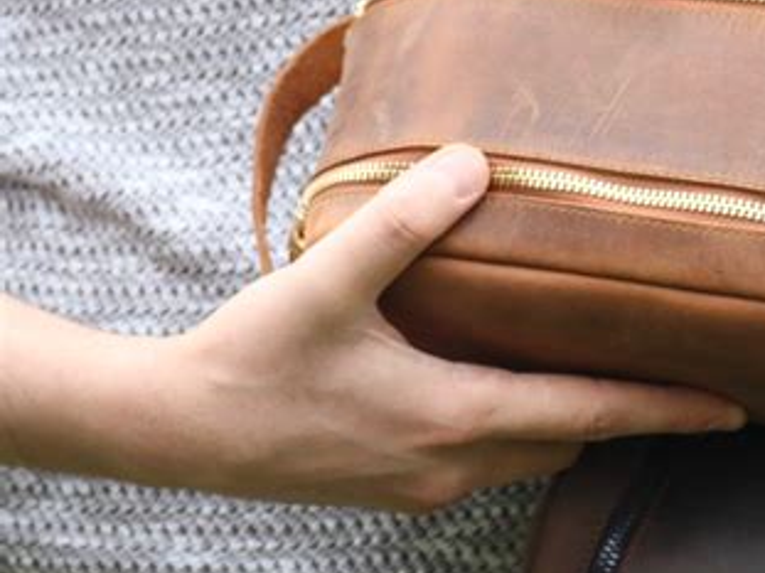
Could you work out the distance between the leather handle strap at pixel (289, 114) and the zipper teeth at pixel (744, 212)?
Approx. 0.182 metres.
